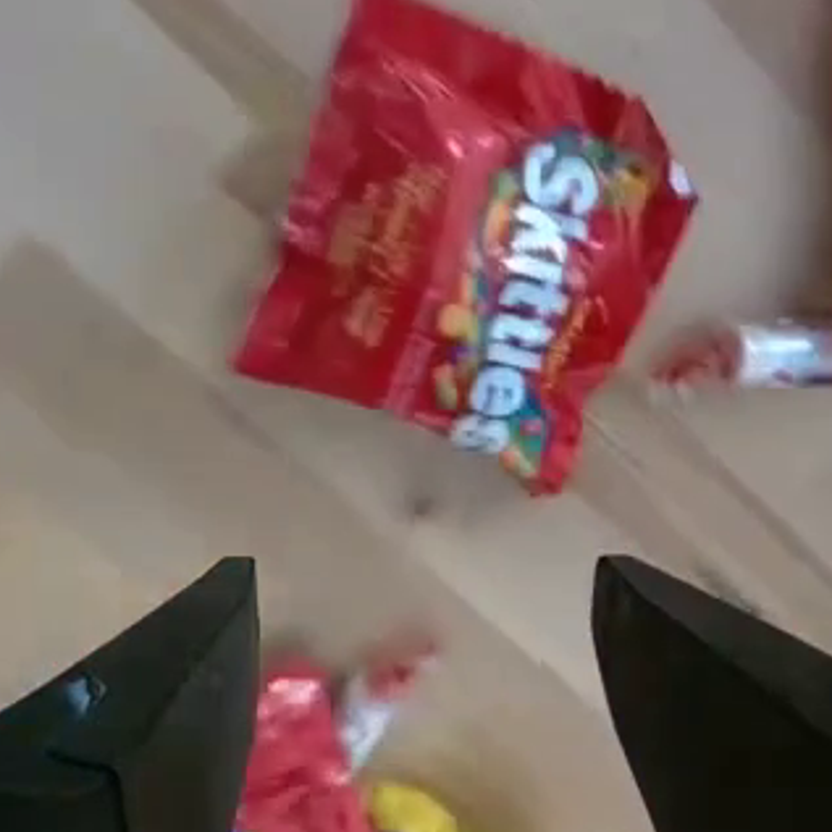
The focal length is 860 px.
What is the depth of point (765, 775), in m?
0.074
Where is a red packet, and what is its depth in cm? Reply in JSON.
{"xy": [486, 216], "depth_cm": 15.2}
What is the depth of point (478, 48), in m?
0.149
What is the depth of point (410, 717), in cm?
19.5
